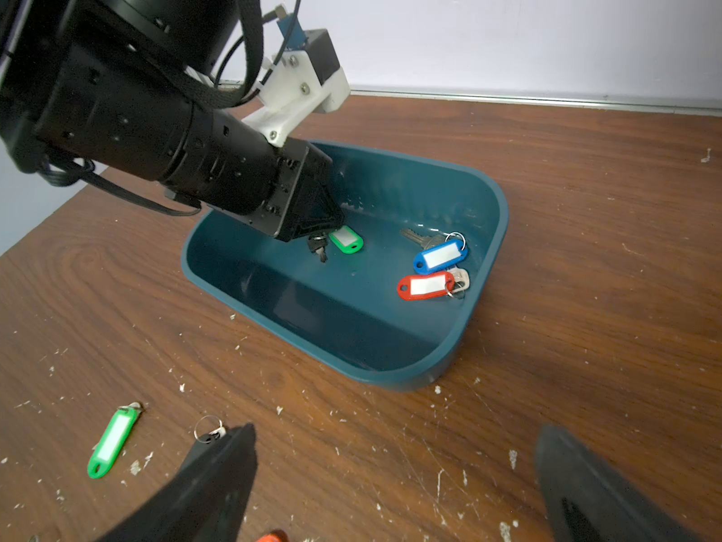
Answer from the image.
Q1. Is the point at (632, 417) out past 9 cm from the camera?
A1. Yes.

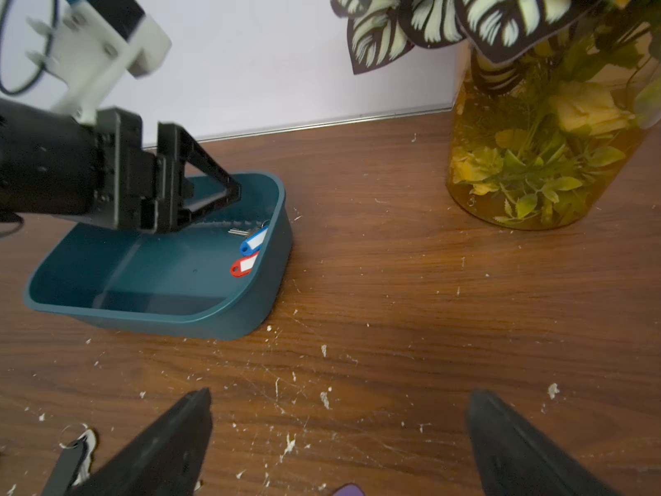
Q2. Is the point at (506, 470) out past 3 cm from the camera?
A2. Yes.

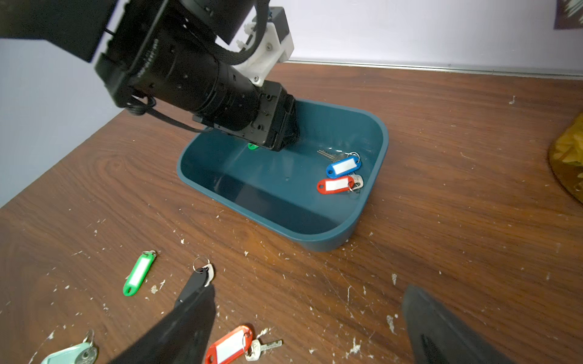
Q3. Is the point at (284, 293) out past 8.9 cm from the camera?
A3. Yes.

